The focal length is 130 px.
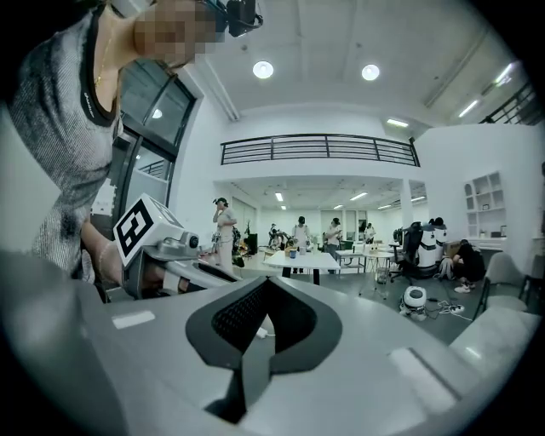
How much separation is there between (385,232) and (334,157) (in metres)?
5.409

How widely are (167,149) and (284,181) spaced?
3.015 m

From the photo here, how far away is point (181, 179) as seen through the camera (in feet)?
7.735

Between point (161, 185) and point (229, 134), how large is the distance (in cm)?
268.0

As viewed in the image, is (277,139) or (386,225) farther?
(386,225)

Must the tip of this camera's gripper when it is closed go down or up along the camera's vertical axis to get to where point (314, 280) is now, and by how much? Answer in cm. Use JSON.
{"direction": "down", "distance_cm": 58.2}

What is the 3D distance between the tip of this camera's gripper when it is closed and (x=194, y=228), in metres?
3.141

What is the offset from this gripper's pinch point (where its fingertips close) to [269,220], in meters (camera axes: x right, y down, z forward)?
(-0.001, 0.312, 6.289)

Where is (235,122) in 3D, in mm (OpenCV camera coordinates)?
(-1121, -3006, 3637)

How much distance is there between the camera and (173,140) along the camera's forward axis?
2.630m

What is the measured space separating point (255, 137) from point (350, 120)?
292.5 cm

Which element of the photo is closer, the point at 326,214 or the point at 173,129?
the point at 173,129

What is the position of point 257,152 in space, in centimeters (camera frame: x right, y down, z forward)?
(-33.3, -171.0, 336.0)

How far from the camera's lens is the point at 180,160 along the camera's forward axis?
2.361 metres

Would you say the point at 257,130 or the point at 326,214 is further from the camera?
the point at 326,214

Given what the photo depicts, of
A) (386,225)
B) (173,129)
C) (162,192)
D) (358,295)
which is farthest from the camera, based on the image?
(386,225)

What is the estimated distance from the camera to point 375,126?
280.9 cm

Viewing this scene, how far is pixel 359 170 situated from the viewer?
264.0cm

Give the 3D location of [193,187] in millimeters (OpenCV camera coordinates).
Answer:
(-1755, -599, 2701)

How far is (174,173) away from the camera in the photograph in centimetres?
234.9

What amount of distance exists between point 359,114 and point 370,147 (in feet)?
4.326

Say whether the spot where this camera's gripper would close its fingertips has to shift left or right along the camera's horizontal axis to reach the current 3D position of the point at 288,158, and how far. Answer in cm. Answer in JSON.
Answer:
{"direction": "right", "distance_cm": 46.9}

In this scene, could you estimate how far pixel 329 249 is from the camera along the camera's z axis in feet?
10.180

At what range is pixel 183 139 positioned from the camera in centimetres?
243.4

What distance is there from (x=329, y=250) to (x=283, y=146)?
304.5cm

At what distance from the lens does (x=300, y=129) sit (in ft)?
10.450

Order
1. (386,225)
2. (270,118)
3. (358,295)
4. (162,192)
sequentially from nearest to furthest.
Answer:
(358,295) < (162,192) < (270,118) < (386,225)
